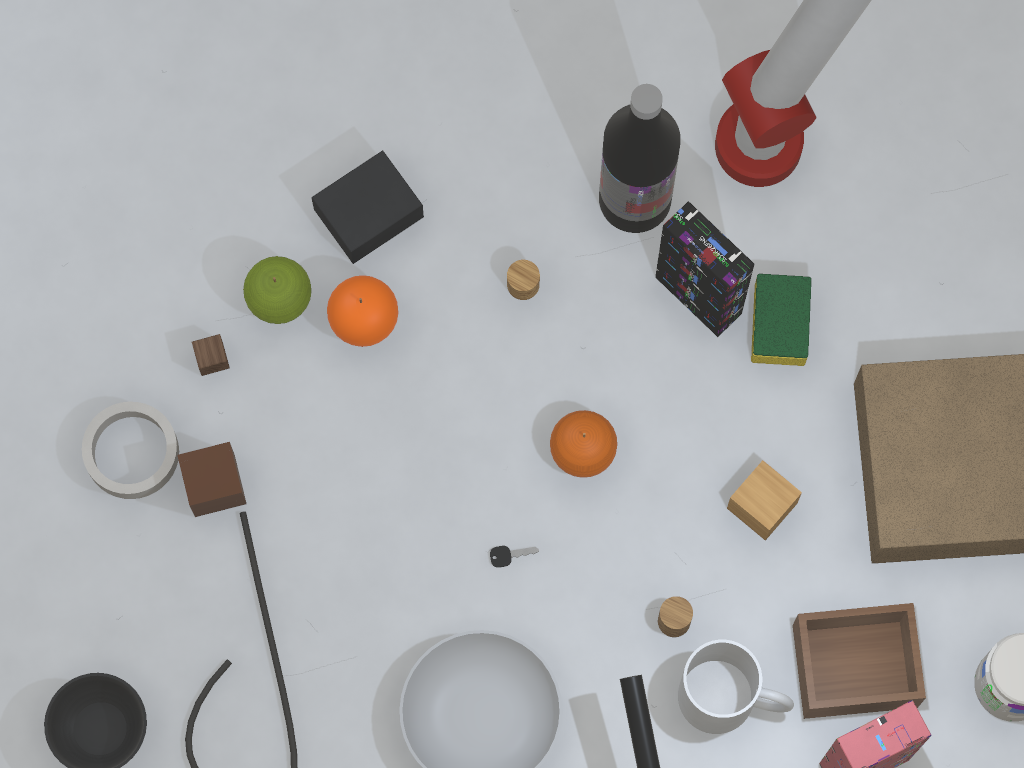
[request] The box at column 880, row 741 — depth in metres?
[reply] 2.86 m
[request] The bottle at column 639, row 163 — depth in metres?
[reply] 2.98 m
[request] The bin at column 858, row 660 — depth in metres?
[reply] 3.05 m
[request] The cube at column 211, row 479 — depth in metres?
[reply] 3.05 m
[request] The surface at column 752, row 107 — depth in metres?
[reply] 3.03 m
[request] The surface at column 688, row 685 — depth in metres?
[reply] 3.05 m
